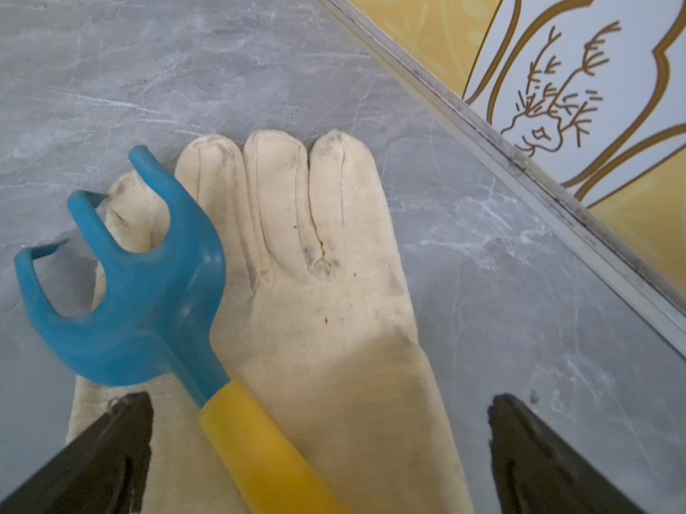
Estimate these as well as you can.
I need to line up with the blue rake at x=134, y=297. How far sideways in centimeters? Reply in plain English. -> From here, 6 cm left.
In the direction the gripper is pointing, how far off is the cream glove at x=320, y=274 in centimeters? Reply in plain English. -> Approx. 7 cm.
